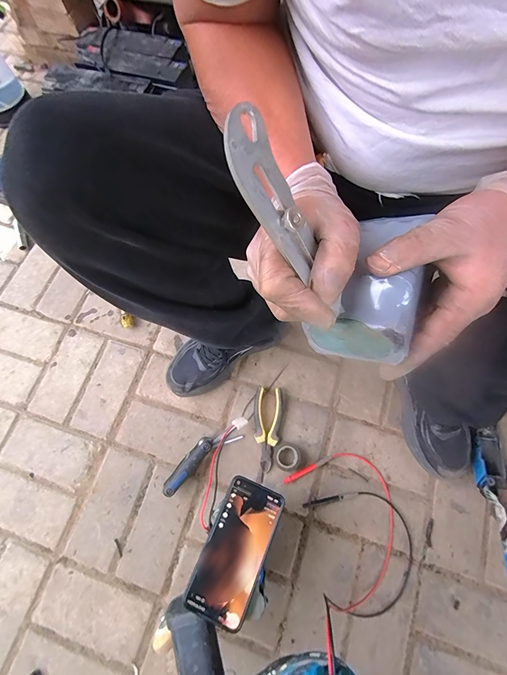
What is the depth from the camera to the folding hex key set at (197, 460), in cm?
57.7
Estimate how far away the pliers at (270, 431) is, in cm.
60.2
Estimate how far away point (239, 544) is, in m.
0.410
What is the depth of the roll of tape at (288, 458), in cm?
57.3
